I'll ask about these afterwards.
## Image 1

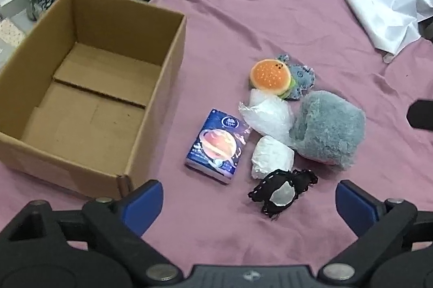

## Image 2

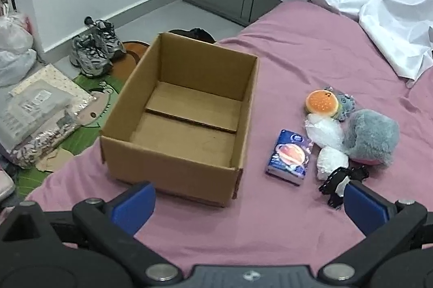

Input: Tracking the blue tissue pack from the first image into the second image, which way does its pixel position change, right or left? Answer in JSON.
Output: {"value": "right"}
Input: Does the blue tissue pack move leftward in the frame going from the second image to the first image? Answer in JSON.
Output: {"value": "yes"}
